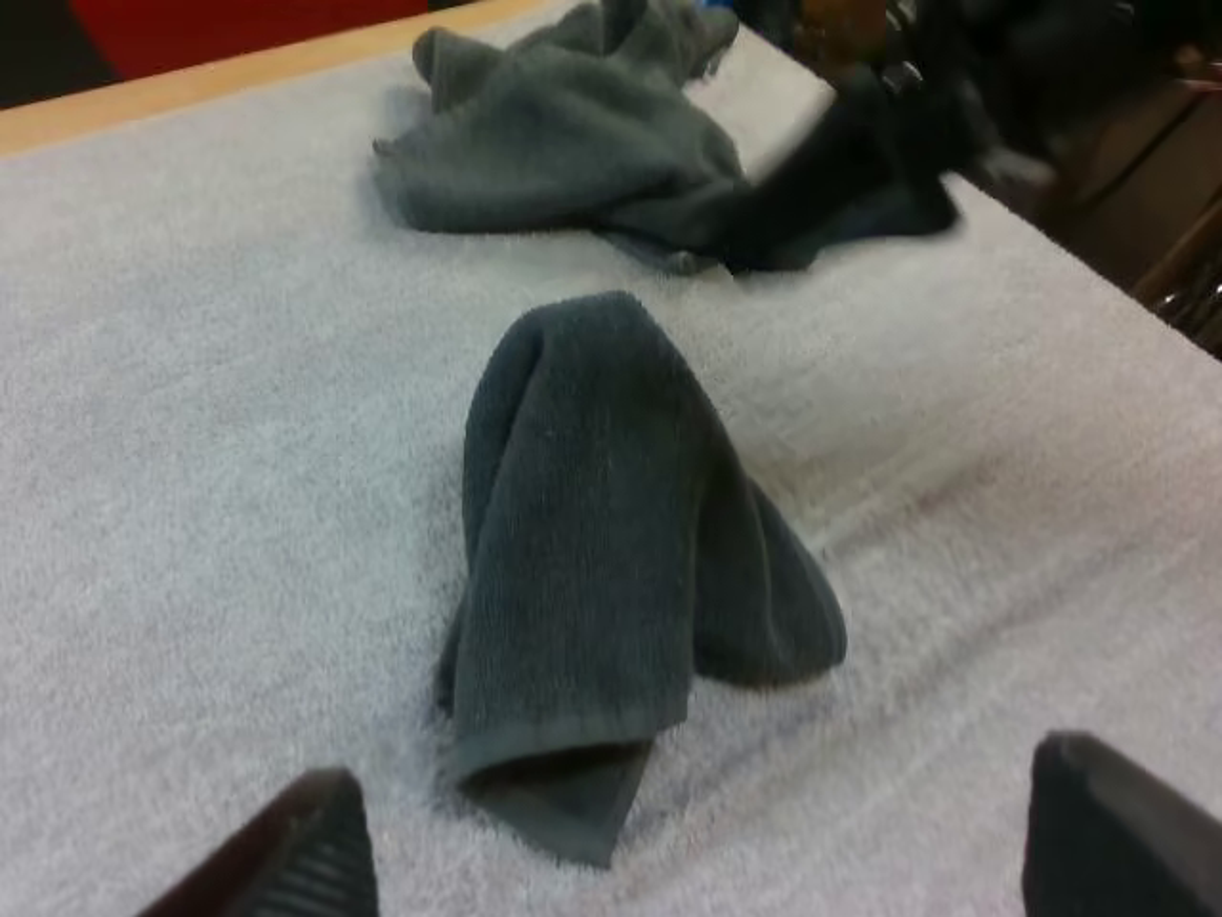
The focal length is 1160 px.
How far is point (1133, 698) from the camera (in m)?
0.489
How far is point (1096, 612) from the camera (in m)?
0.518
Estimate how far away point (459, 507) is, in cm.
50.1
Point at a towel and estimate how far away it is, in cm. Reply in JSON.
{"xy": [634, 564], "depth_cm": 39.9}
